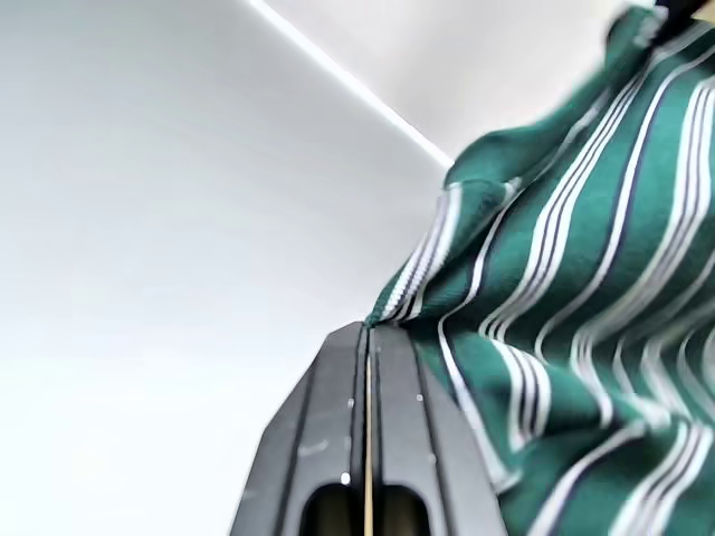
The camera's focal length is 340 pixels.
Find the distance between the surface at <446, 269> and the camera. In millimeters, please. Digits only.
92
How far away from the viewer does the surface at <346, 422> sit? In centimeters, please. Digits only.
6.2
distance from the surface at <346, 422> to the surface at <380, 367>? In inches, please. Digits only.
0.6
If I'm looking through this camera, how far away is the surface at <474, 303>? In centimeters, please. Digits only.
9.8
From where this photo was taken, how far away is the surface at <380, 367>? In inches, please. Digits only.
2.8
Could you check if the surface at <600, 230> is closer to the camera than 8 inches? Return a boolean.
True
